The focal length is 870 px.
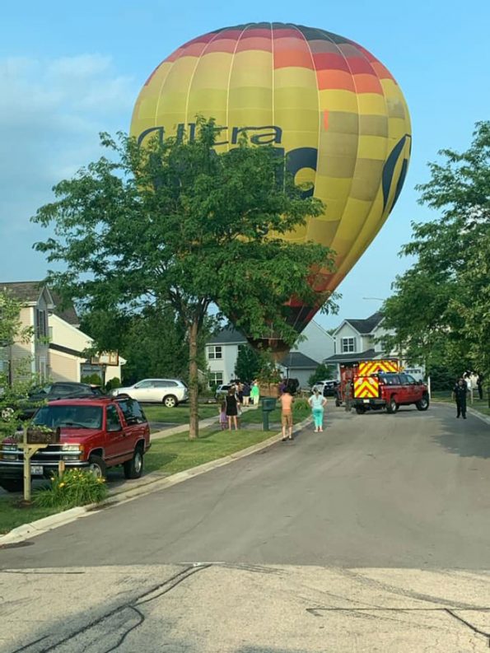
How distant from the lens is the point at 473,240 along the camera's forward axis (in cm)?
2817

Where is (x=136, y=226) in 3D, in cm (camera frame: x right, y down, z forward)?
(-334, -306, 2670)

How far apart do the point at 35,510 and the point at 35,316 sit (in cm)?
3559

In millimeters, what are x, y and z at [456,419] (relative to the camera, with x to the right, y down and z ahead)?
(8909, 3917, 36625)

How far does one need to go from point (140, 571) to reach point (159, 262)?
1828cm

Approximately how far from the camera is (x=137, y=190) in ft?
91.6

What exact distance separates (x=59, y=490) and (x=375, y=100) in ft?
95.1

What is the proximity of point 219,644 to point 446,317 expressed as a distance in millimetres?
21933

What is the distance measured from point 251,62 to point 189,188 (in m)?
13.9

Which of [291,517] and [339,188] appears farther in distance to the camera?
[339,188]

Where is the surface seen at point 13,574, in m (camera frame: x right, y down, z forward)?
(-2.51, 2.69, 9.44)

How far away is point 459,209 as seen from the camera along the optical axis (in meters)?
29.0

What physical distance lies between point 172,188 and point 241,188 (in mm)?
2824

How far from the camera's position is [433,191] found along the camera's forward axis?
1143 inches

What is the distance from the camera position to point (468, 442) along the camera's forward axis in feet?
82.5

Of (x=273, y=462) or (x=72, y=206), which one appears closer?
(x=273, y=462)

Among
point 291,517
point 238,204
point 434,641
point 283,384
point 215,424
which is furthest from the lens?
point 283,384

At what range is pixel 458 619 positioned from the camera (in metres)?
6.99

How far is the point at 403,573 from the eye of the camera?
8.84 meters

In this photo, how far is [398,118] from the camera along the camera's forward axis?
40.4m

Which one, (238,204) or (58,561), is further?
(238,204)

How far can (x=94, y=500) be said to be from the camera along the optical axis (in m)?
15.1

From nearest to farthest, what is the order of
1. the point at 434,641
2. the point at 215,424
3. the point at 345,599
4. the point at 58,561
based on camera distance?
the point at 434,641, the point at 345,599, the point at 58,561, the point at 215,424
